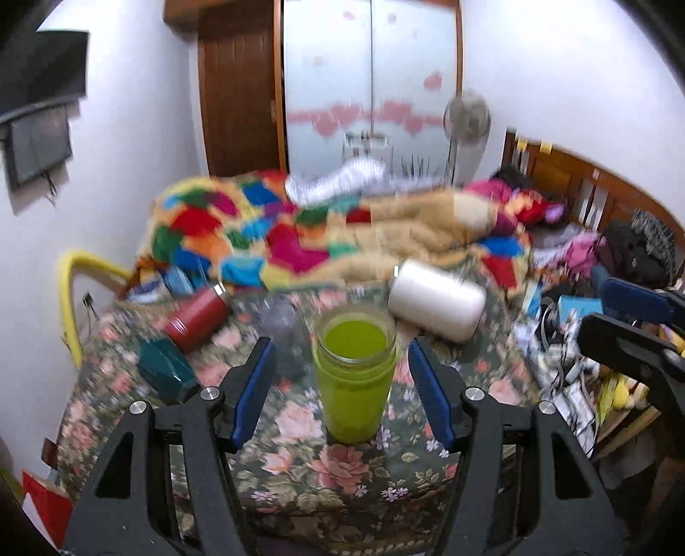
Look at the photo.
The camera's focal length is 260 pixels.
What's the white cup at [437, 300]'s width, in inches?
3.5 inches.
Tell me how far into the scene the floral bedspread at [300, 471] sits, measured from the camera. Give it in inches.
9.1 inches.
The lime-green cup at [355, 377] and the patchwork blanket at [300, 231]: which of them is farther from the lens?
The patchwork blanket.
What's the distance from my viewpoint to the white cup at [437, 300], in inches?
13.3 inches.
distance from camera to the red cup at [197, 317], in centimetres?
35.4 centimetres.
